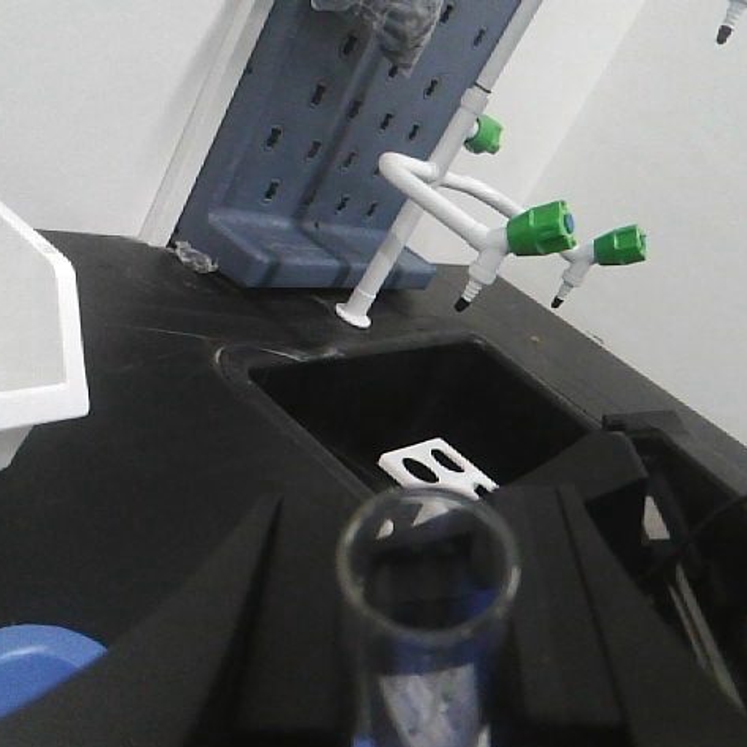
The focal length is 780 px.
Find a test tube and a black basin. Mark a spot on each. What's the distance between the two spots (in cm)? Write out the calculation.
Test tube: pixel (422, 678), depth ~ 8.3 cm
Black basin: pixel (405, 387), depth ~ 83.4 cm
Offset in the image plane ~ 1.7 cm
Depth offset = 83.4 - 8.3 = 75.1 cm
Total distance = sqrt(offset in the image plane**2 + depth offset**2) = sqrt(1.7**2 + 75.1**2) = 75.1 cm
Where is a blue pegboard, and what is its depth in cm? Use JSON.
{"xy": [327, 144], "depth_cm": 84.6}
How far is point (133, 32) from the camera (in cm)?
67.1
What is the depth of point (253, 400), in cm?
61.9
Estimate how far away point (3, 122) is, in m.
0.627
